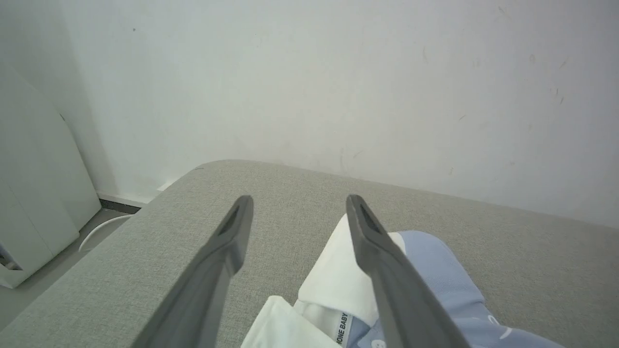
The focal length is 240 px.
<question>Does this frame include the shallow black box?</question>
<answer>no</answer>
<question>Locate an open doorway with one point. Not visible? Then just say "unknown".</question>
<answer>unknown</answer>
